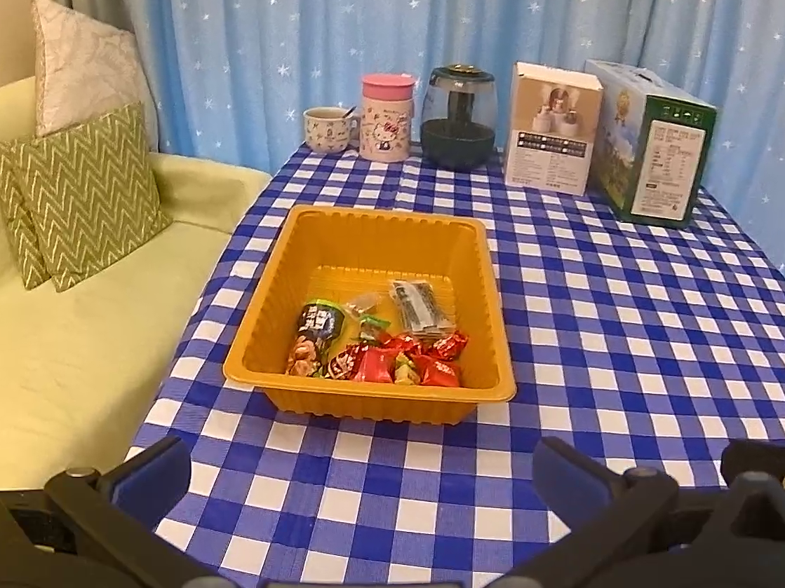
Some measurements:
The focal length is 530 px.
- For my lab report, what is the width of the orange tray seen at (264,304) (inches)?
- 8.6 in
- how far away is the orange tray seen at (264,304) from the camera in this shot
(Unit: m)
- 0.450 m
